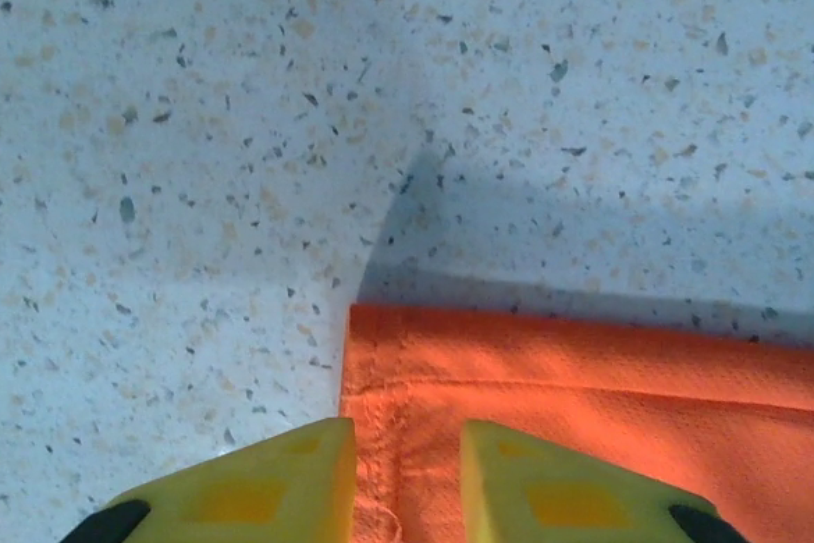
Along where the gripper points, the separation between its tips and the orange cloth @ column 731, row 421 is 2.6 cm.
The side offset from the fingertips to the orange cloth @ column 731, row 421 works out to 7.5 cm to the right.
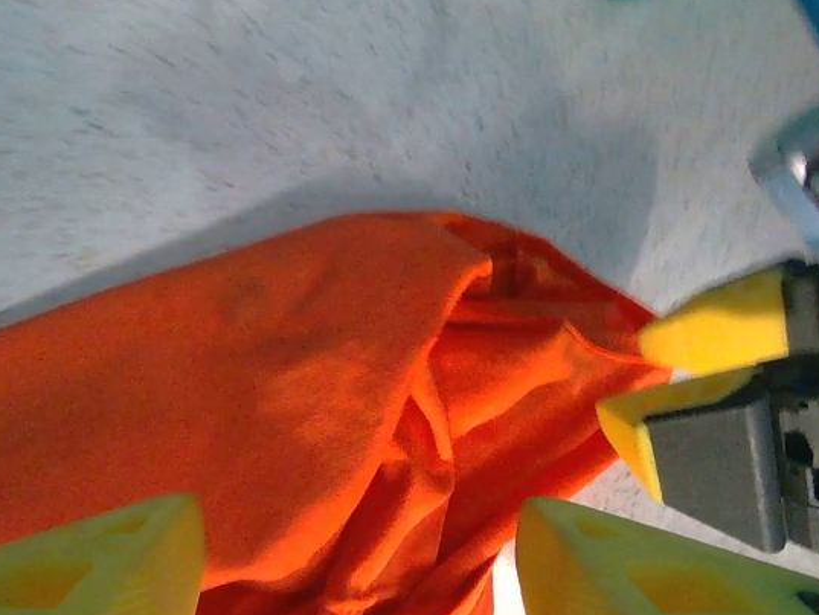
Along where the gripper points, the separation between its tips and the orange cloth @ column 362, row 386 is 11.0 cm.
